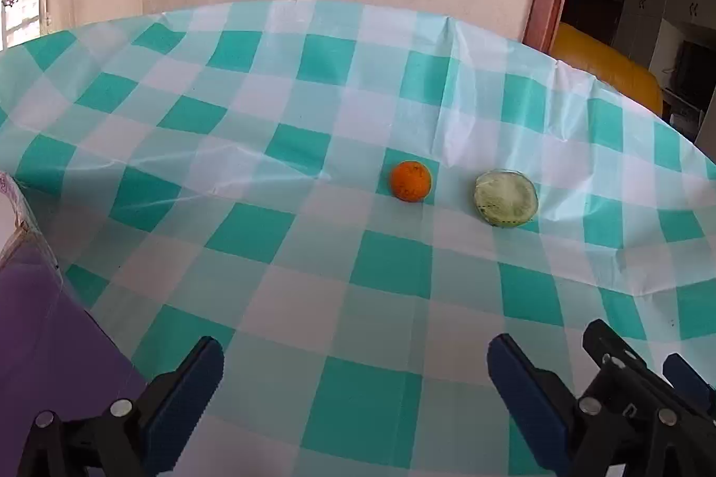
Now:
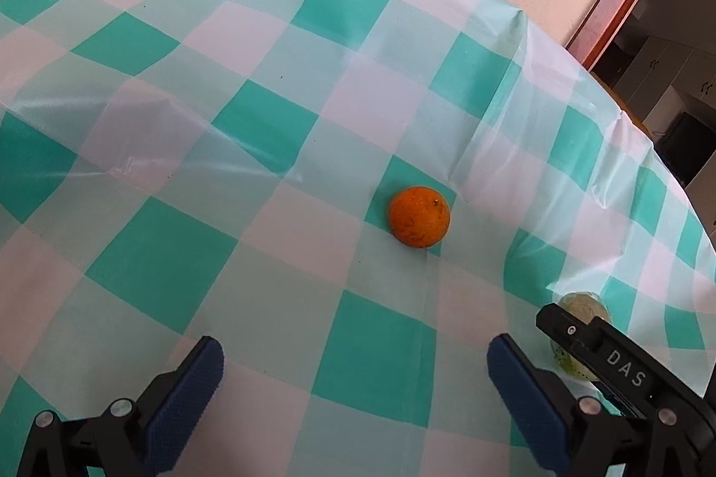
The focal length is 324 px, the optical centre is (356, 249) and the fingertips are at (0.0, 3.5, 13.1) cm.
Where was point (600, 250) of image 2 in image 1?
[572, 174]
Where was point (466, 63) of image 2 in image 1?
[420, 71]
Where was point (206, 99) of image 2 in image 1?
[257, 140]
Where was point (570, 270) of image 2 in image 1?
[548, 197]
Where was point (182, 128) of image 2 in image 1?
[246, 160]
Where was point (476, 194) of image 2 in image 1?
[453, 158]
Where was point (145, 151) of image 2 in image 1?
[225, 178]
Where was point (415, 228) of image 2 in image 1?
[407, 187]
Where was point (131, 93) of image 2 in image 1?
[208, 145]
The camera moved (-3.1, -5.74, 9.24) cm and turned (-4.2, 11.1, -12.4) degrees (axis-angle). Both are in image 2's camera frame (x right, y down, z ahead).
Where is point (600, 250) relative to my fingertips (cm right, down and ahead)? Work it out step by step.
In image 1: (572, 174)
Lens distortion: too large to triangulate
Depth by eye ≈ 22.7 cm
Right of the camera ≈ 21.6 cm
Down from the camera ≈ 0.1 cm
From the fingertips = (right, down, depth) − fingertips = (21.6, 0.1, 22.7) − (0.0, 3.5, 13.1) = (21.6, -3.4, 9.6) cm
If I closed now, would that point be between the fingertips? no
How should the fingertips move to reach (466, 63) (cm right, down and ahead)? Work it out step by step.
In image 1: (420, 71)
Lens distortion: large, but it has little effect on this depth
Corrected for the turn = (420, 71) rotated by (4.2, -11.1, 12.4) degrees = (398, 57)
Disparity in x = 398 − 466 = -68 px
Pixels from centre = 398 − 356 = 42 px
Depth = (focal length × move right − pixels from centre × move ahead) ÷ disparity = (324 × (-3.1) − 42 × 9.24) ÷ (-68) = (-1004.4 − 388.08) ÷ (-68) = -1392.48 ÷ (-68) = 20.5 cm
Right of the camera ≈ 8.2 cm
Down from the camera ≈ -14.0 cm
From the fingertips = (right, down, depth) − fingertips = (8.2, -14.0, 20.5) − (0.0, 3.5, 13.1) = (8.2, -17.5, 7.4) cm
If I closed now, would that point be between the fingertips? no
